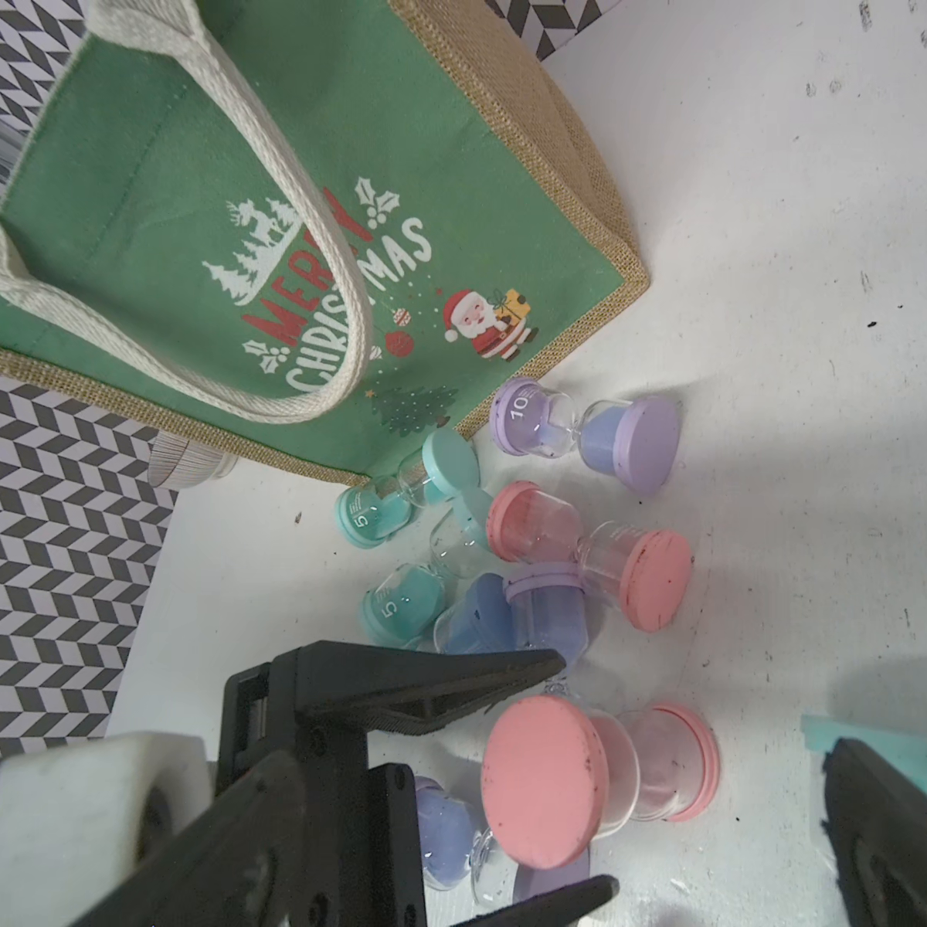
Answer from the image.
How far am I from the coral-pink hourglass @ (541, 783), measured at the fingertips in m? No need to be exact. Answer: about 0.07 meters
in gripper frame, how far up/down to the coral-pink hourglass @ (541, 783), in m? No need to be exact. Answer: 0.06 meters down
